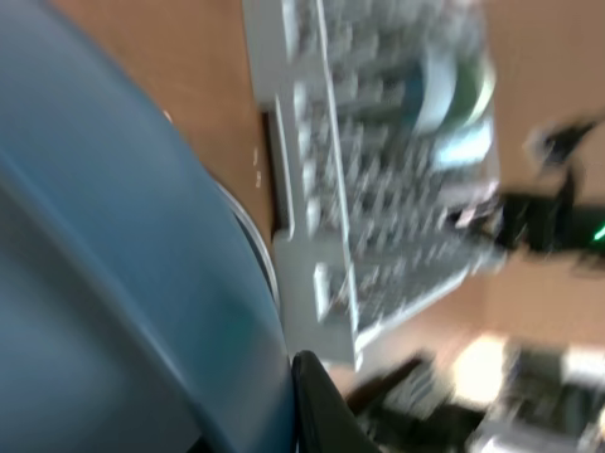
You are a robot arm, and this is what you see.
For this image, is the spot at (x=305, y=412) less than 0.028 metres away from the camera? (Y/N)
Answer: N
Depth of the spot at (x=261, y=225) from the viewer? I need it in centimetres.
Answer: 45.5
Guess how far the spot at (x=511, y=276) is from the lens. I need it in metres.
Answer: 0.990
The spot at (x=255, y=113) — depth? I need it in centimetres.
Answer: 45.0
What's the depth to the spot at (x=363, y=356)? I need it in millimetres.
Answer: 603
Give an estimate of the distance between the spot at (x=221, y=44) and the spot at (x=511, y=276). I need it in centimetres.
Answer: 86.9
